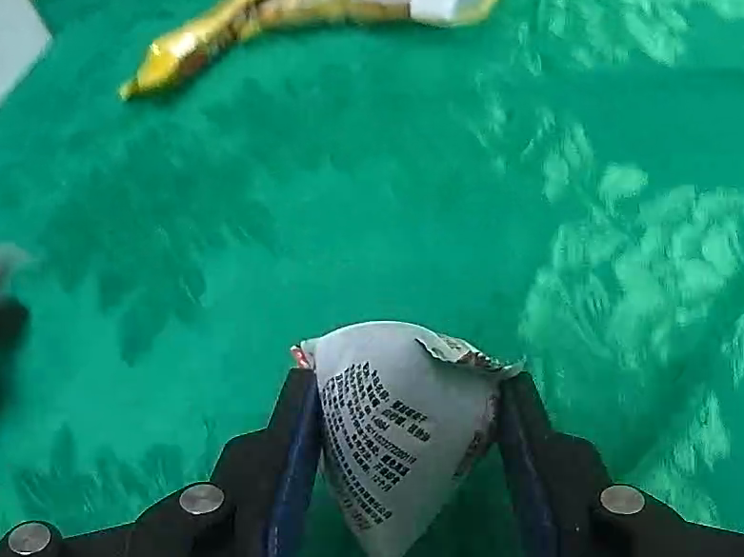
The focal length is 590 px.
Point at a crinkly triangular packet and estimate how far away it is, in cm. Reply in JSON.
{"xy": [401, 434], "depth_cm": 10.3}
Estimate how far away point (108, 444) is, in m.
0.166
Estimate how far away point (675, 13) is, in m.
0.230
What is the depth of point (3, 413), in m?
0.187
